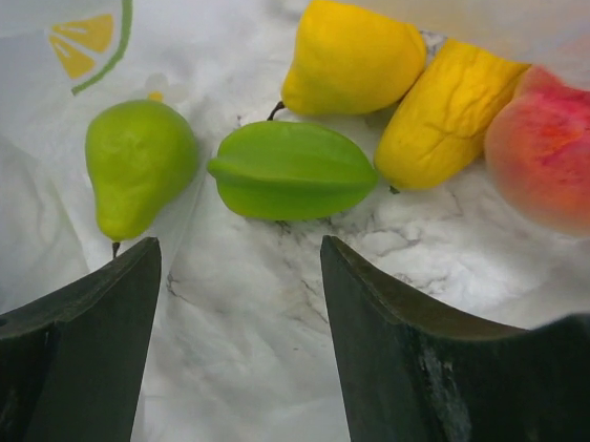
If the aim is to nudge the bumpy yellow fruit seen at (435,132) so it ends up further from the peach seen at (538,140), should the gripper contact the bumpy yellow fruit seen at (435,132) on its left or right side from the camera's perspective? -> right
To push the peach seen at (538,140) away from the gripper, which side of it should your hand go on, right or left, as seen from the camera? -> left
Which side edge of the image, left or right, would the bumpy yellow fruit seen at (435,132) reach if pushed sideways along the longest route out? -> left
